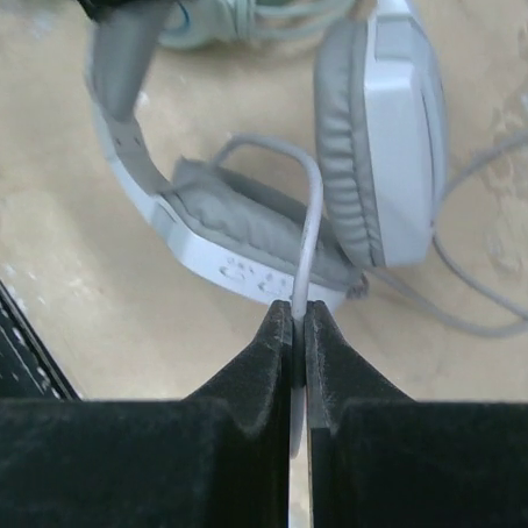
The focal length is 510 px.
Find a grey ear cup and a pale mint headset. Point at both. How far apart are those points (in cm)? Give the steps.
Grey ear cup: at (341, 144), depth: about 21.5 cm
Pale mint headset: at (221, 16), depth: about 38.3 cm
Gap in the image plane: about 15.7 cm
Depth gap = 38.3 - 21.5 = 16.8 cm
Total distance = sqrt(gap in the image plane^2 + depth gap^2) = sqrt(15.7^2 + 16.8^2) = 23.0 cm
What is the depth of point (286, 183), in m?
0.431
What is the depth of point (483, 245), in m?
0.434
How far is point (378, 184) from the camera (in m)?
0.217
